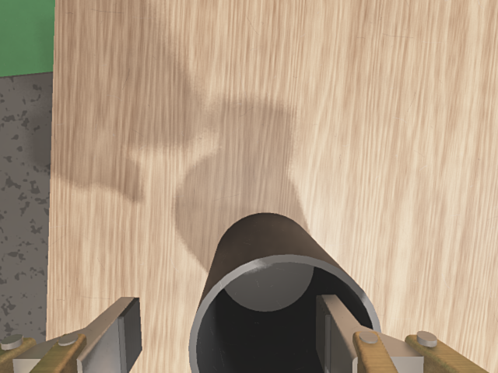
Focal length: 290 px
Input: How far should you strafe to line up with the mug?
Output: right: 0.8 inches
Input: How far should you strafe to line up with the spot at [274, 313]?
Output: right: 1.0 inches
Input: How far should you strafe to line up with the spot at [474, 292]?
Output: right: 7.1 inches
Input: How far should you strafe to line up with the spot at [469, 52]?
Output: right: 6.6 inches
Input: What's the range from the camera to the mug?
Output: around 8.6 inches
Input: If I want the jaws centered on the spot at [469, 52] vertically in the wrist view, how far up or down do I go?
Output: up: 5.4 inches
